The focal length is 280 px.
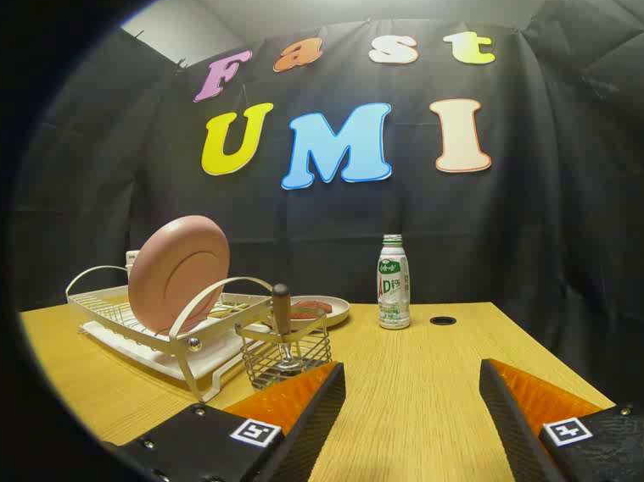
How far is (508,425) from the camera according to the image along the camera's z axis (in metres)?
0.067

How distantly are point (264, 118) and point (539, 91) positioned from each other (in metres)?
0.958

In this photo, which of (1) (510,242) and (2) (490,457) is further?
(1) (510,242)

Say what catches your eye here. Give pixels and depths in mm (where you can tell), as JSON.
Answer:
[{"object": "white dish rack", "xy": [120, 325]}, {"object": "wooden table", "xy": [417, 414], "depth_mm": 199}, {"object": "dark handle", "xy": [282, 313]}, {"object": "pink plate", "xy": [178, 273]}, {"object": "small wire basket", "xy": [286, 357]}]

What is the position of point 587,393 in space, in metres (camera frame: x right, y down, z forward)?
(0.249, 0.184, 0.139)

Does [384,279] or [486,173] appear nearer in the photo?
[384,279]

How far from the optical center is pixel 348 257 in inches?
30.05

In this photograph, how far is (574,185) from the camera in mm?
510

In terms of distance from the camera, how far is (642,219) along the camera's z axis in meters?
0.276

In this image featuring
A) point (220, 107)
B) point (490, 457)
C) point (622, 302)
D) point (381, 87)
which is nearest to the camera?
point (490, 457)

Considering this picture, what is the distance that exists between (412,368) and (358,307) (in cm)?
39.2

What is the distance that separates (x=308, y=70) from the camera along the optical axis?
34.81 inches

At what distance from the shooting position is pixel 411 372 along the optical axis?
292 mm

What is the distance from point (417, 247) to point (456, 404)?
54.2cm

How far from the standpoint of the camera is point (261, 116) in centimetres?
91.7

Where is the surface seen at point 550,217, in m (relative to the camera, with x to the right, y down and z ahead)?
(0.621, -0.090, 0.581)

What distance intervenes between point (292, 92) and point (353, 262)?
0.733 metres

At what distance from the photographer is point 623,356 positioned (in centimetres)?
27.7
